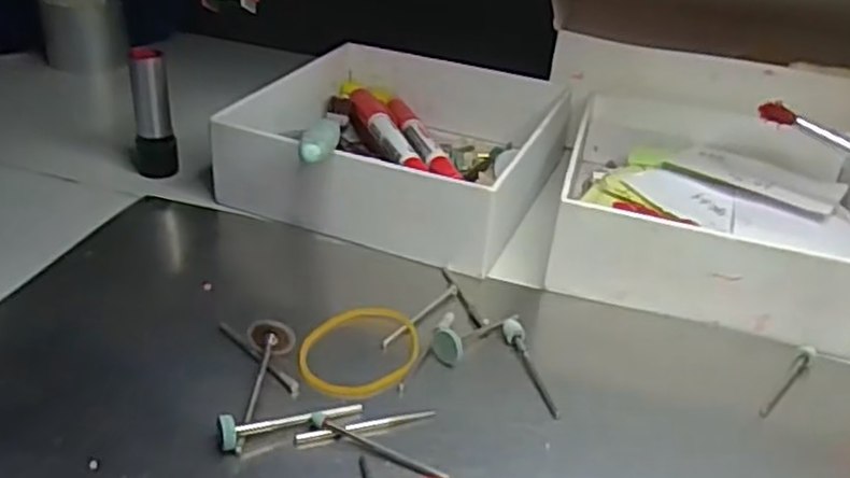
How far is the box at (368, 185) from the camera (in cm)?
37.8
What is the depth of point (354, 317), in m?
0.261
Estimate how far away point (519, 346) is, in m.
0.259
